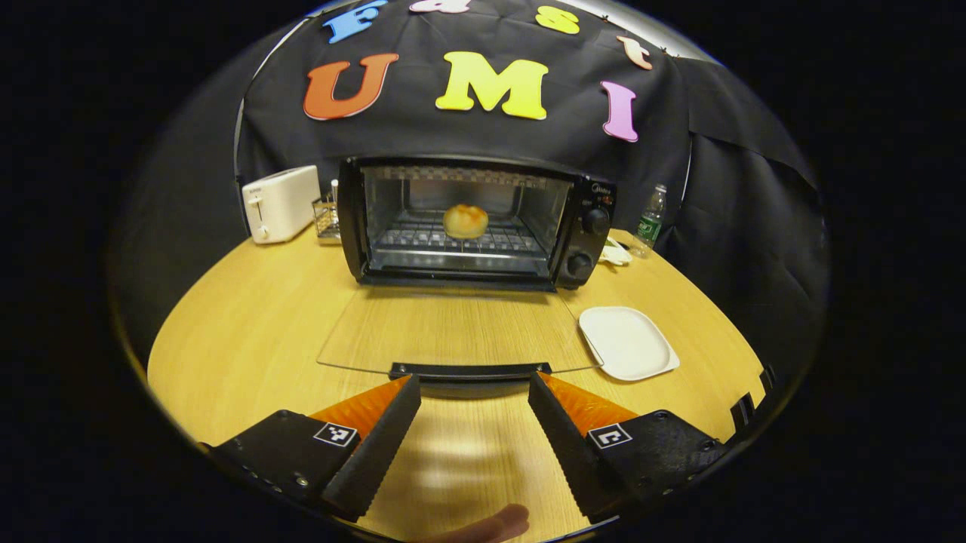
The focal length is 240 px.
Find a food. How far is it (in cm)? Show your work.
Location: (464, 217)
Endpoints: (443, 221), (487, 221)
Size in the image = 487 − 443 = 44 px
Actual size ≈ 6.1 cm
Distance = focal length × actual size / size in the image = 240 × 6.1 / 44 = 33.3 cm
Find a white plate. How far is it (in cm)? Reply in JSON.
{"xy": [635, 355], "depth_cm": 21.8}
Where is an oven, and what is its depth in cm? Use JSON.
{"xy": [531, 246], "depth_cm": 32.2}
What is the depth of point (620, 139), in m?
0.576
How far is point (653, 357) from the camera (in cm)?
21.2
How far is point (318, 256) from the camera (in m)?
0.352
